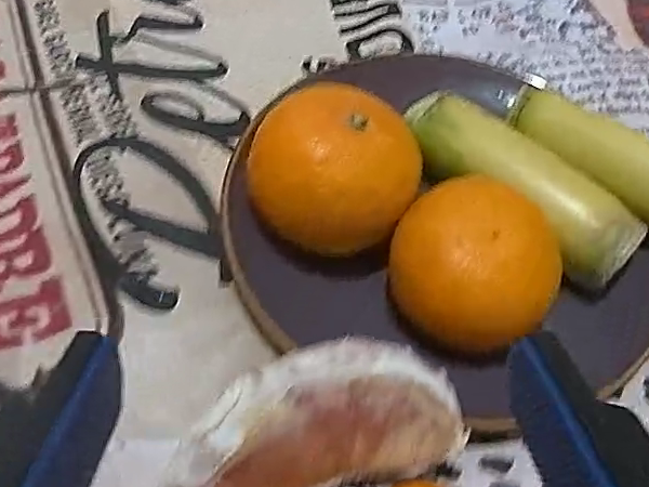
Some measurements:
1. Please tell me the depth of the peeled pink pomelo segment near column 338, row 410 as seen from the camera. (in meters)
0.192m
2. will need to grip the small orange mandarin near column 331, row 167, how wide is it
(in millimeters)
62mm
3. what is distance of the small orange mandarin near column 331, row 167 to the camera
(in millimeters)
235mm
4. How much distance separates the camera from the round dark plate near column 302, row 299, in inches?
9.7in
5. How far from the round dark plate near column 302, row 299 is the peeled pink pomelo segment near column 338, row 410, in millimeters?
60mm
